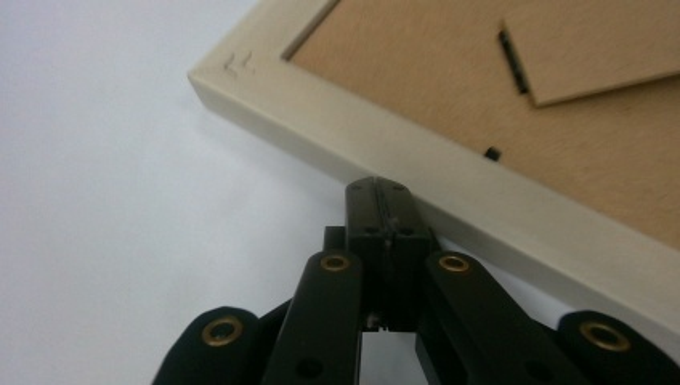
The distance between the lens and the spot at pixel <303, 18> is 152 millimetres.
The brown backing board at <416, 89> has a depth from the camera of 142 millimetres.
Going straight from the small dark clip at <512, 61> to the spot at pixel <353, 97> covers 73 millimetres.
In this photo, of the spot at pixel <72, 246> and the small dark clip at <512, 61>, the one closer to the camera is the spot at pixel <72, 246>.
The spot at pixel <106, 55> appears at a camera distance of 150 millimetres.
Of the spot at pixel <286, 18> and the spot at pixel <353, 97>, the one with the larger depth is the spot at pixel <286, 18>.
